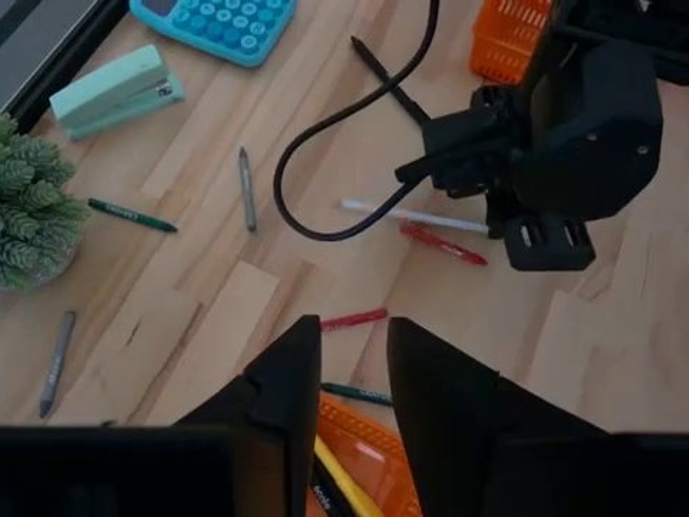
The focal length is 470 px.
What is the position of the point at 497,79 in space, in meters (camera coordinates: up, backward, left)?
(0.192, -0.508, -0.163)

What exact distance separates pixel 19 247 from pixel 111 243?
0.107 m

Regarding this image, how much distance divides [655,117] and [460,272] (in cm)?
23.4

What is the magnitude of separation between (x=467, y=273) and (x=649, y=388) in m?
0.185

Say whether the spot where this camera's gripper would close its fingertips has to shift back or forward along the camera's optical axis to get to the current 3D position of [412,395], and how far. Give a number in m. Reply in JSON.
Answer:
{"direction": "back", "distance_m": 0.022}

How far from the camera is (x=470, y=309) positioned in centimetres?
42.6

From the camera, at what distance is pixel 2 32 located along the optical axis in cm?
149.5

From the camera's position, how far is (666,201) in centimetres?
48.5

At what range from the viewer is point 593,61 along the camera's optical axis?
240 millimetres

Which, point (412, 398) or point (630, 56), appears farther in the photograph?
point (630, 56)

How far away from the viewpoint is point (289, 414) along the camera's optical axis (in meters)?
0.063

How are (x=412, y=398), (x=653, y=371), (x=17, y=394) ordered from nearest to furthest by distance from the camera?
(x=412, y=398), (x=17, y=394), (x=653, y=371)

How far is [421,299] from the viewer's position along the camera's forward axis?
42.4 cm

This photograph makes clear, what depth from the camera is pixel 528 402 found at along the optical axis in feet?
0.222

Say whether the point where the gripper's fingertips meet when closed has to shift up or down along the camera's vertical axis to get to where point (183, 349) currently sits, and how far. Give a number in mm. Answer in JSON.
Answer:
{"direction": "down", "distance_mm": 58}

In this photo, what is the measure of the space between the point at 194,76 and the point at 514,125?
1.085ft

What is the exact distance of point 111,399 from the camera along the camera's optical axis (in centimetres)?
36.9

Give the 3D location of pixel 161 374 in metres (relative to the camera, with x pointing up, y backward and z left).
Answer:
(-0.097, -0.380, 0.154)

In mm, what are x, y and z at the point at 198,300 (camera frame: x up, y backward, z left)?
(-37, -404, 129)

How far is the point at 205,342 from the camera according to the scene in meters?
0.392

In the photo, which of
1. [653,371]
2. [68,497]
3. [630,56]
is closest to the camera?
[68,497]

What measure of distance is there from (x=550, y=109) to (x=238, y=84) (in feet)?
1.105

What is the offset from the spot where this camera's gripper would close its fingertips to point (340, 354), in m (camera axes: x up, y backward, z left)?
(-0.062, -0.291, 0.007)

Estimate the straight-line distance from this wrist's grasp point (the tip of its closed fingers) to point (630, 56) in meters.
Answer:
0.220

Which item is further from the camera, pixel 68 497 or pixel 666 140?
pixel 666 140

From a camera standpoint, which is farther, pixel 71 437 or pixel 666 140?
pixel 666 140

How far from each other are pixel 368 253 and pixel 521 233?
0.147 meters
